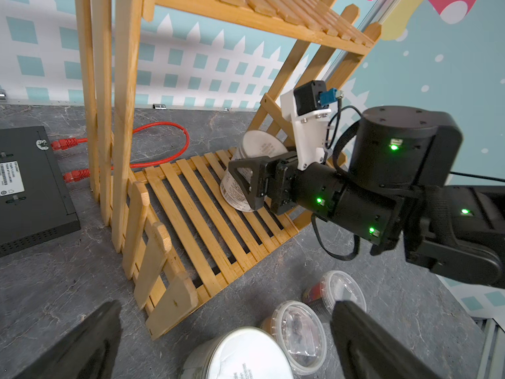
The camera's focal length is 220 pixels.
Prompt: For the white-lidded canister seen at (259, 144), what's the left/right correction for the gripper?
Options: right 2.1 inches | left 2.1 inches
Response: right 2.1 inches

Prompt: For the black box seen at (9, 196), what's the left/right correction for the gripper?
Options: left 9.6 inches | right 9.6 inches
Response: left 9.6 inches

Prompt: Checking: how far is the white-lidded canister seen at (259, 144) from my camera right now?
Options: 13.4 inches | 28.6 inches | 130.3 inches | 61.0 inches
Response: 13.4 inches

